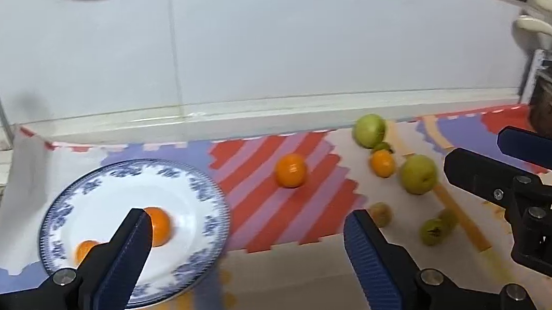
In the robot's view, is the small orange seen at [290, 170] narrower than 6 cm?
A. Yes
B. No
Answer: A
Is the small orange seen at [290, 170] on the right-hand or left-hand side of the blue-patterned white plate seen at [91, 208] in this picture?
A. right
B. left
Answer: A
